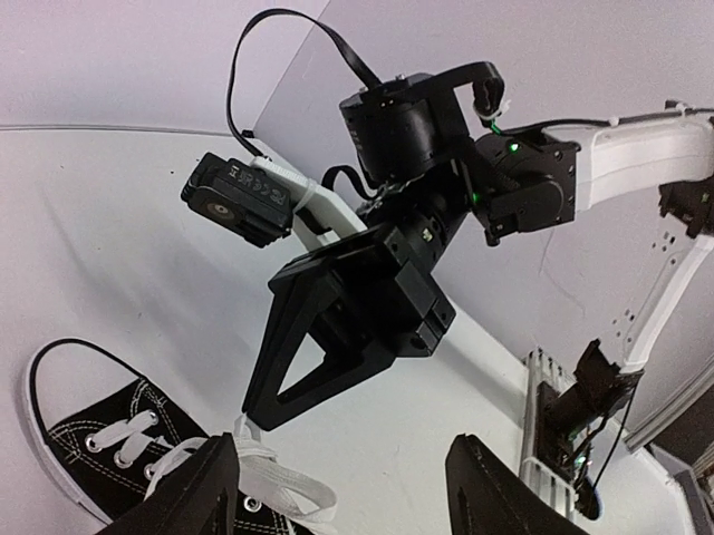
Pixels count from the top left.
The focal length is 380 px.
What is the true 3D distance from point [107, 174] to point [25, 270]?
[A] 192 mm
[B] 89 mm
A
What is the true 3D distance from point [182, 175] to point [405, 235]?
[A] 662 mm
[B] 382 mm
B
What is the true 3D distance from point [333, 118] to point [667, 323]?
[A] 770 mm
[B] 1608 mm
A
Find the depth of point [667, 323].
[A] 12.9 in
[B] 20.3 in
B
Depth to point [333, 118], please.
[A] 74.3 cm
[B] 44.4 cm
A
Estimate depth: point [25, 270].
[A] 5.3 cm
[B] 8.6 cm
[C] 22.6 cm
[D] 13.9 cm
C
